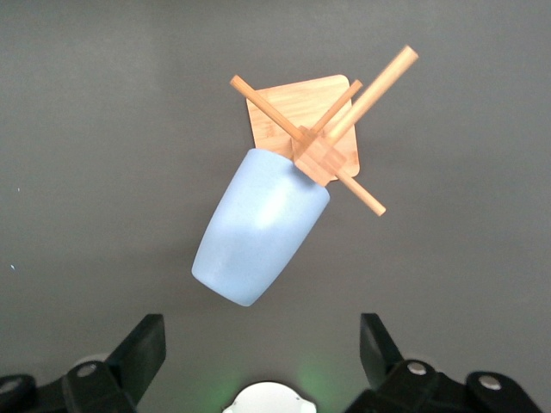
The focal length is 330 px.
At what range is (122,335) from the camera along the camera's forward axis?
2.110ft

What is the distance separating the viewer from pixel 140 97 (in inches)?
21.01

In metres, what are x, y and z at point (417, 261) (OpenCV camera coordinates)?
(0.249, 0.096, 0.594)

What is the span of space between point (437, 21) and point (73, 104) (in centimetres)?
58.7

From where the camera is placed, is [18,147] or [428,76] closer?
[428,76]

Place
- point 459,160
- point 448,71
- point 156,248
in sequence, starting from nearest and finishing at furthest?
point 448,71
point 459,160
point 156,248

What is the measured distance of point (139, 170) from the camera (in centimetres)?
56.3

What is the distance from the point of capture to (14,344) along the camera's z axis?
65.3 centimetres

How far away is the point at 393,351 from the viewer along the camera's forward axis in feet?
0.382

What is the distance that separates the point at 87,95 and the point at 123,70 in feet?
0.240

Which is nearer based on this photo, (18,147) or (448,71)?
(448,71)

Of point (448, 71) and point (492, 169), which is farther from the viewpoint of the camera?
point (492, 169)

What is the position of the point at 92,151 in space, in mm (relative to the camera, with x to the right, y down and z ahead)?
(-312, -96, 556)

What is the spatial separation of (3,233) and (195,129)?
404 millimetres

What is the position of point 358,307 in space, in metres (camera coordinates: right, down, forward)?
(0.150, 0.186, 0.619)

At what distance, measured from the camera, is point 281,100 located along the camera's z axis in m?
0.520

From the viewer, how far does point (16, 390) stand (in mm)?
95

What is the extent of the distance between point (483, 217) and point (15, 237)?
833mm

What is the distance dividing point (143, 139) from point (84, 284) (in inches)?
11.76

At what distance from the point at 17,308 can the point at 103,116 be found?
16.31 inches

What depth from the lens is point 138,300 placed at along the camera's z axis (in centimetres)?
62.4

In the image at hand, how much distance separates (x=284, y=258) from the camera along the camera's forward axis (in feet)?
0.818

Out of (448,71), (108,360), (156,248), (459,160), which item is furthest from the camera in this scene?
(156,248)
